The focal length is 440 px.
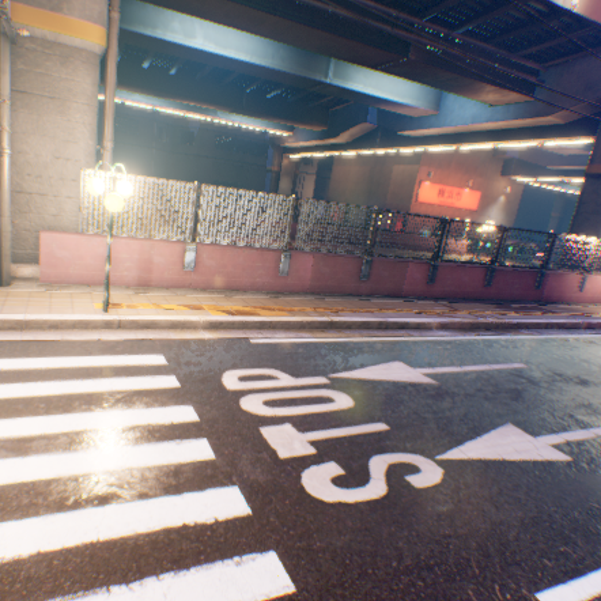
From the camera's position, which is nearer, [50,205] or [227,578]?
[227,578]

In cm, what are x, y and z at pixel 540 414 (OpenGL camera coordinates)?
(329, -160, -654)

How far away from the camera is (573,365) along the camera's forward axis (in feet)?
30.7

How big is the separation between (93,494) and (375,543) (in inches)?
87.5

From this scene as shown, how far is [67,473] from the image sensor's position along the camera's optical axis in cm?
338

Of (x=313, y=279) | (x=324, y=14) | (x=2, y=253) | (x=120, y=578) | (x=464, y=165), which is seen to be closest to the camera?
(x=120, y=578)

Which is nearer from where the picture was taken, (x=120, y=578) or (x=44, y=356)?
(x=120, y=578)

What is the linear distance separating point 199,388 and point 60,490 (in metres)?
2.27

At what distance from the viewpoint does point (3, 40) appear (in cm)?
644

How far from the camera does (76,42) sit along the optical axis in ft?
27.4

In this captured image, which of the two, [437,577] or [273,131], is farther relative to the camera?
[273,131]

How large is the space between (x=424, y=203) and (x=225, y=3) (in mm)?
25991

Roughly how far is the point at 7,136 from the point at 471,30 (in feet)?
58.6

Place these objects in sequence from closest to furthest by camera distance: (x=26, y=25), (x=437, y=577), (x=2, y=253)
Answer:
1. (x=437, y=577)
2. (x=2, y=253)
3. (x=26, y=25)

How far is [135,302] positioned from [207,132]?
47.5 m

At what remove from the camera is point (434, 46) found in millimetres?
17132

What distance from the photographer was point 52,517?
9.57 feet

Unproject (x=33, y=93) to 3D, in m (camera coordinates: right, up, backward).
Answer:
(-5.39, 4.17, -8.21)

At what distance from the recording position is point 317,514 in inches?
140

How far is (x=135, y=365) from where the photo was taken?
5.66 meters

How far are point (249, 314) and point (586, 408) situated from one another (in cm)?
551

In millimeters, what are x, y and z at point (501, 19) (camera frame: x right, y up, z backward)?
(7083, 10128, -16943)

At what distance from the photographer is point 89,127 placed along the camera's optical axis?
8.90 metres
